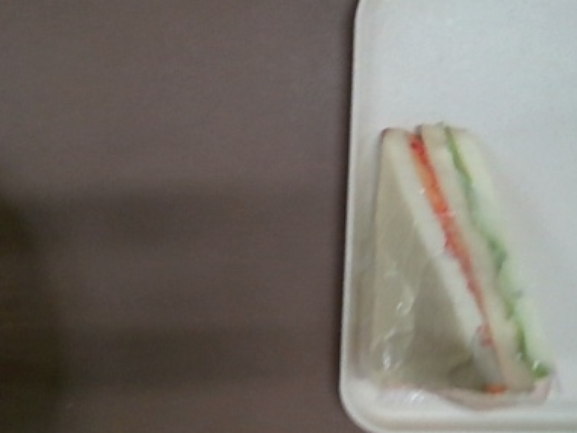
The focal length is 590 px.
### What's the depth to the point at x=368, y=430?
A. 65.7 centimetres
B. 35.4 centimetres
B

### What's the depth to the point at x=521, y=80?
A. 32.3 centimetres
B. 70.4 centimetres
C. 334.5 centimetres
D. 153.4 centimetres
A

### What's the depth to the point at x=68, y=177?
A. 15.2 centimetres
B. 33.0 centimetres
B

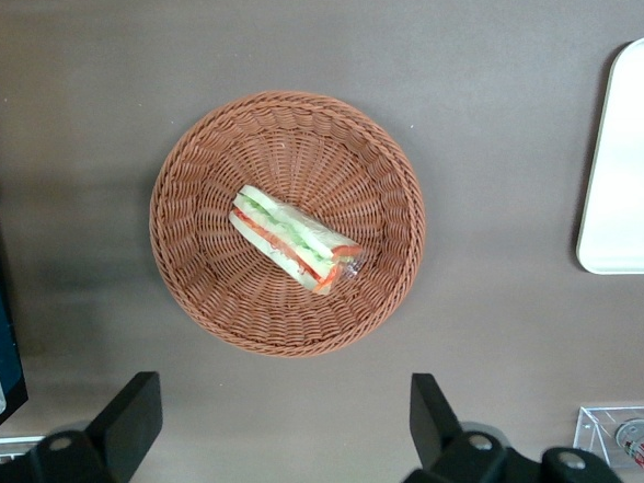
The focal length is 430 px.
### What's the depth to the point at x=325, y=4?
A. 29.5 centimetres
B. 44.0 centimetres
B

### What's the depth to the point at x=605, y=234?
A. 22.6 centimetres
B. 34.0 centimetres
C. 51.3 centimetres
D. 15.0 centimetres
C

### What's the depth to the point at x=642, y=439?
A. 58.0 centimetres
B. 82.4 centimetres
C. 40.8 centimetres
A

